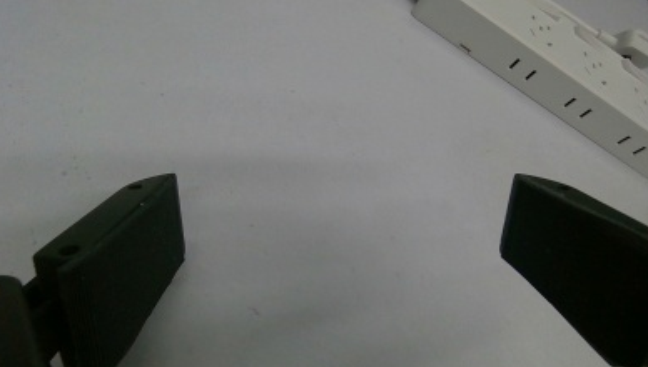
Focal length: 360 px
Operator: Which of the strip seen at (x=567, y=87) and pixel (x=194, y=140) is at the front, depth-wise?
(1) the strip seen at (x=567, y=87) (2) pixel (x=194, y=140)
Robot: (2)
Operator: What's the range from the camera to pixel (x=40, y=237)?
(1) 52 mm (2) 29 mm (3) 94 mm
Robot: (3)
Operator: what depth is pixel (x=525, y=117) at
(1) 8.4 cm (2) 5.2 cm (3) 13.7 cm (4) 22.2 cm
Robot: (4)
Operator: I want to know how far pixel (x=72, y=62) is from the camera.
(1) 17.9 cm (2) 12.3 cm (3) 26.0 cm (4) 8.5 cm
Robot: (2)
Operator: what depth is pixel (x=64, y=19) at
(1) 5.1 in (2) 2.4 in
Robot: (1)
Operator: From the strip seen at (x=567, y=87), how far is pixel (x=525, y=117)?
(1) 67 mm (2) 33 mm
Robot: (2)
